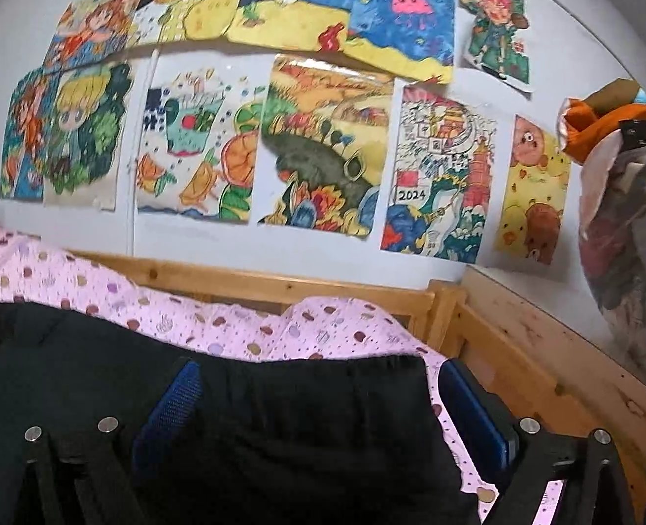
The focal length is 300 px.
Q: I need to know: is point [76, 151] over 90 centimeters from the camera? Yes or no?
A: no
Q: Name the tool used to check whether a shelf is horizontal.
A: A spirit level.
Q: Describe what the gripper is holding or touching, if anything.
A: The gripper seems to be touching the black cloth between its fingers, but it isn't clearly gripping it.
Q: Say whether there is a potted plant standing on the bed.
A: No, there is no potted plant on the bed.
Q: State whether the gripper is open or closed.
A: Open.
